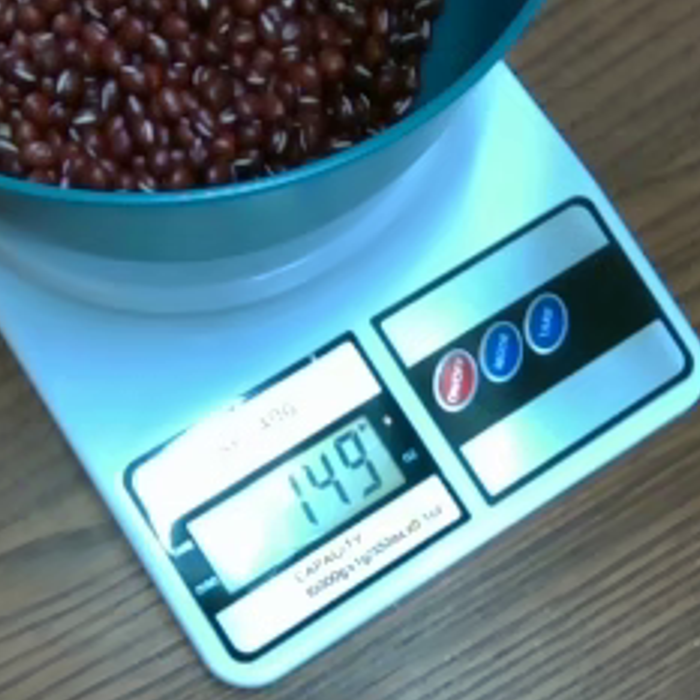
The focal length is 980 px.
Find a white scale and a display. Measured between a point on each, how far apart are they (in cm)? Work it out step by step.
White scale: at (404, 368), depth ≈ 24.6 cm
Display: at (337, 479), depth ≈ 24.2 cm
Offset in the image plane ≈ 3.3 cm
Depth offset = 24.6 − 24.2 = 0.4 cm
Distance = √(offset in the image plane² + depth offset²) = √(3.3² + 0.4²) = 3.3 cm
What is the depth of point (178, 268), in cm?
22.2
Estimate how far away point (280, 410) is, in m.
0.243
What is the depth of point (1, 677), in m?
0.245
